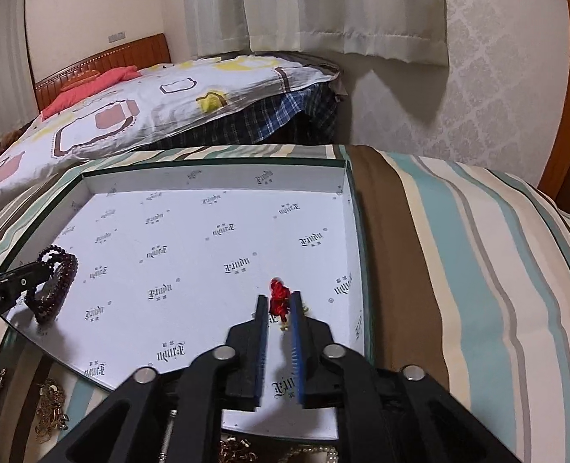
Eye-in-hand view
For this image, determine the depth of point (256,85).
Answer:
65.4 centimetres from the camera.
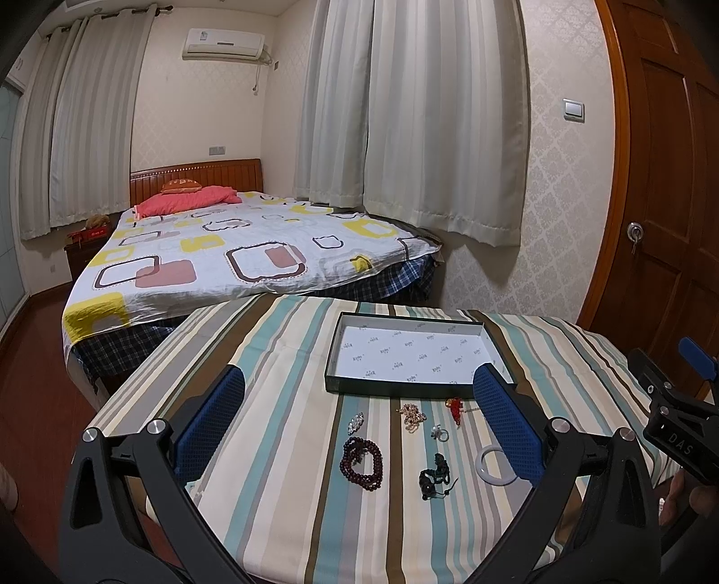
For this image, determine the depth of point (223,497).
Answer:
22.8 centimetres from the camera.
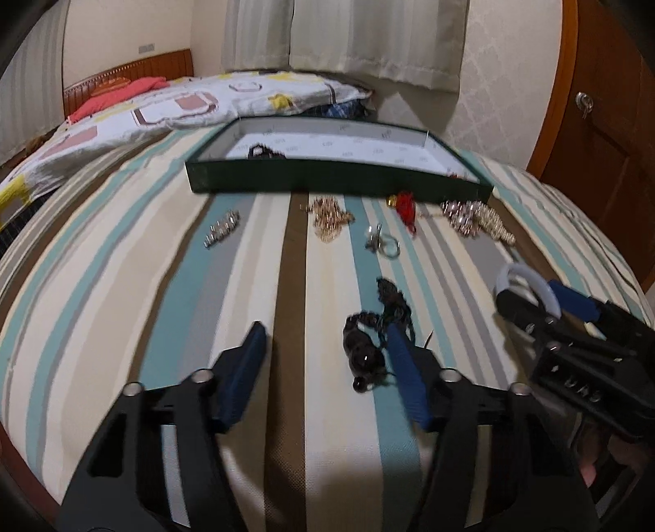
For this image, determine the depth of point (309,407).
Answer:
10.2 centimetres from the camera.
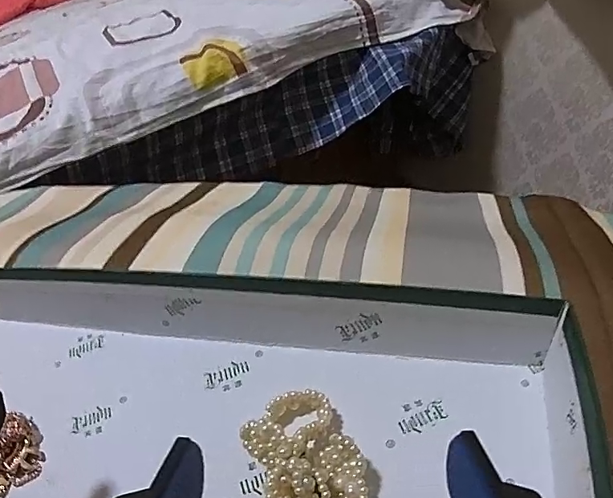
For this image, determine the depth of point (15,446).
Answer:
16.0 centimetres from the camera.
